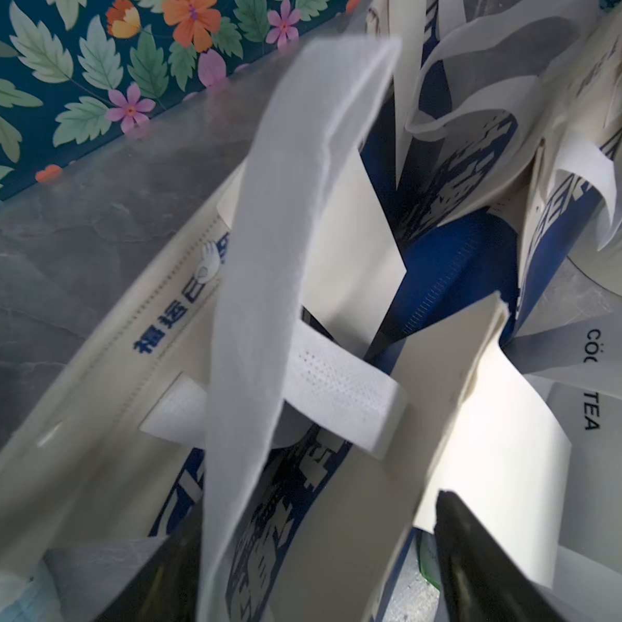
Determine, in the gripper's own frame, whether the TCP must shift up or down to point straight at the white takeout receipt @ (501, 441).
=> Down
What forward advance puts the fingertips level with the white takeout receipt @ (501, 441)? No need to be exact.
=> About 4 centimeters
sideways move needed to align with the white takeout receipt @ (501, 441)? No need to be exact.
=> 7 centimeters to the right
